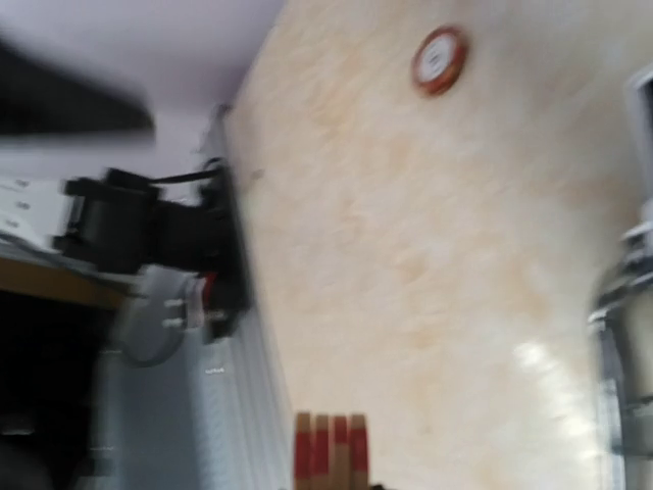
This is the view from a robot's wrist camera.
Query: Does the surface at column 619, row 398 fall at a range of less than 4 in from the camera?
Result: no
Query: How far from the camera would you say the surface at column 217, row 198 is, in inches?
Result: 20.3 in
Query: If you measured straight from the surface at column 609, row 132 to the surface at column 394, row 128 with a ruler, what would you get, in inches?
Result: 5.6 in
Query: camera to the surface at column 366, row 161 distance pls
Use inches.
Result: 12.7 in
